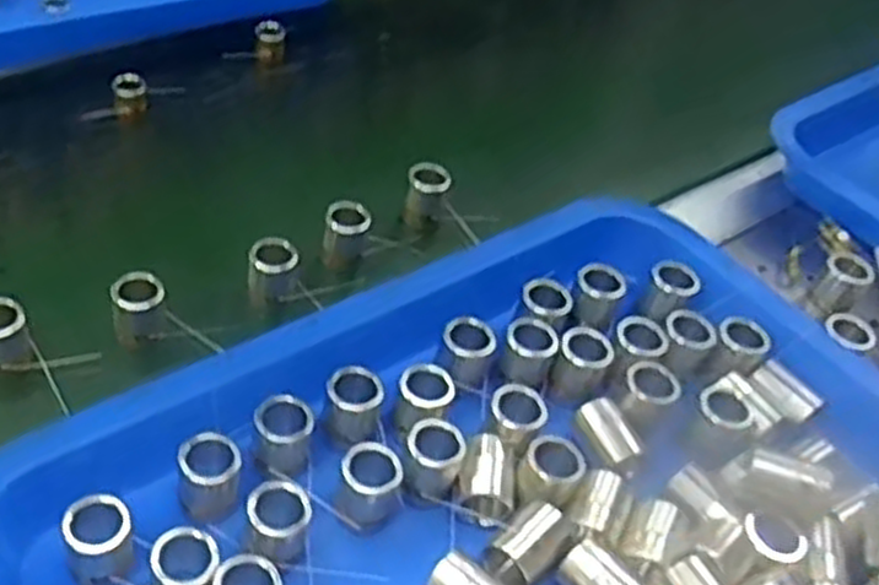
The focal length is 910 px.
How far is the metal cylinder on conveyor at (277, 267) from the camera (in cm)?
44.9
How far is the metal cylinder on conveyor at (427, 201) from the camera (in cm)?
50.6
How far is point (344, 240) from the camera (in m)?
0.46
